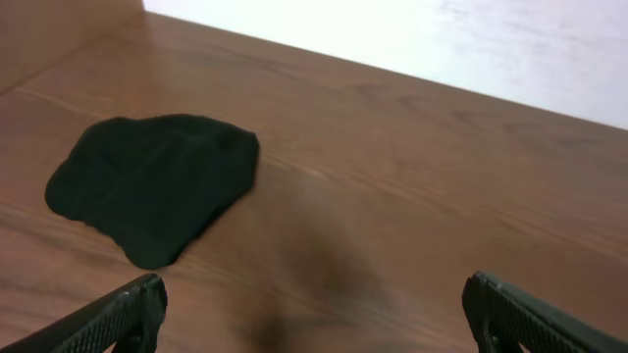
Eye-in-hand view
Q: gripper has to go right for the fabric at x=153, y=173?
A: no
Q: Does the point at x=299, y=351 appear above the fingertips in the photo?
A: no
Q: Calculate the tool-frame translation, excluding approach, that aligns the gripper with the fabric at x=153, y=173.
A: 18.4 cm to the left, 8.2 cm down
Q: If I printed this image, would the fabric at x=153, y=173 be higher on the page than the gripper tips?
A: yes
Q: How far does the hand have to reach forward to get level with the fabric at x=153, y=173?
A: 25.2 cm
